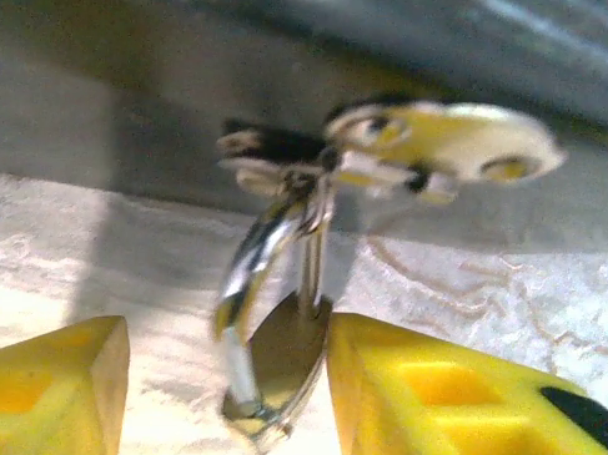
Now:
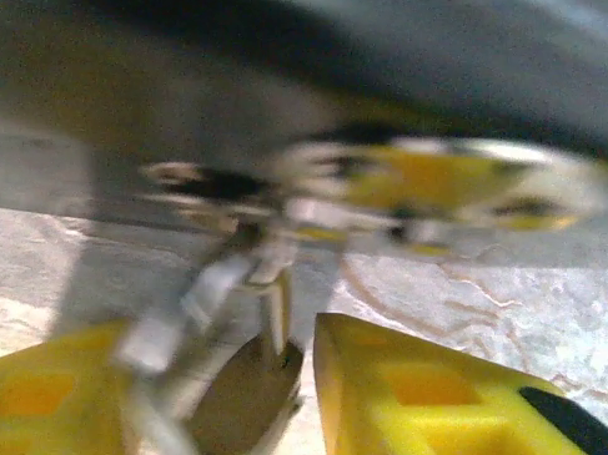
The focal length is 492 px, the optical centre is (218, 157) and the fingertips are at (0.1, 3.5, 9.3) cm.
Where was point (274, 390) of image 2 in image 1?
[313, 334]
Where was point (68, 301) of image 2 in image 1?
[132, 262]
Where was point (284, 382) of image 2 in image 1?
[318, 329]
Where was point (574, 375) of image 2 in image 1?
[584, 332]
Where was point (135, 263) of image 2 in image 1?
[187, 230]
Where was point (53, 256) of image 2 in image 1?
[118, 224]
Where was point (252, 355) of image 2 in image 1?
[290, 306]
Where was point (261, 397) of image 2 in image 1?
[300, 341]
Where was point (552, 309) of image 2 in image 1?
[561, 272]
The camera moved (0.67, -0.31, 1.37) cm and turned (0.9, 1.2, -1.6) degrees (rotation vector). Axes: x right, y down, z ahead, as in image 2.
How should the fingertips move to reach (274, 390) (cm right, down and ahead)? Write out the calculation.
Same point in image 1: (313, 334)
Lens distortion: small
Corrected for the turn = (313, 334) rotated by (-0.9, -1.2, 1.6) degrees = (298, 345)
Shift in y = 345 - 390 = -45 px
Pixels from centre = 345 - 157 = 188 px
Depth = (focal length × move down - pixels from centre × move ahead) / shift = (492 × (-0.31) - 188 × 1.37) / (-45) = (-152.52 - 257.56) / (-45) = -410.08 / (-45) = 9.1 cm
Right of the camera = (x - centre x) × depth / focal length = (274 - 218) × 9.1 / 492 = 1.0 cm
Down from the camera = (y - centre y) × depth / focal length = (390 - 157) × 9.1 / 492 = 4.3 cm
Offset = (right, down, depth) - fingertips = (1.0, 4.3, 9.1) - (0.1, 3.5, 9.3) = (0.9, 0.8, -0.2) cm
Is that point where the fingertips would close? yes
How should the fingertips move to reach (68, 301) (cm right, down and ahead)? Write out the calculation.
Same point in image 1: (132, 262)
Lens distortion: small
Corrected for the turn = (132, 262) rotated by (-0.9, -1.2, 1.6) degrees = (118, 268)
Shift in x = 118 - 68 = 50 px
Pixels from centre = 118 - 218 = -100 px
Depth = (focal length × move right - pixels from centre × move ahead) / shift = (492 × 0.67 - (-100) × 1.37) / 50 = (329.64 - (-137)) / 50 = 466.64 / 50 = 9.3 cm
Right of the camera = (x - centre x) × depth / focal length = (68 - 218) × 9.3 / 492 = -2.8 cm
Down from the camera = (y - centre y) × depth / focal length = (301 - 157) × 9.3 / 492 = 2.7 cm
Offset = (right, down, depth) - fingertips = (-2.8, 2.7, 9.3) - (0.1, 3.5, 9.3) = (-2.9, -0.8, 0.0) cm
Is that point where the fingertips would close? maybe
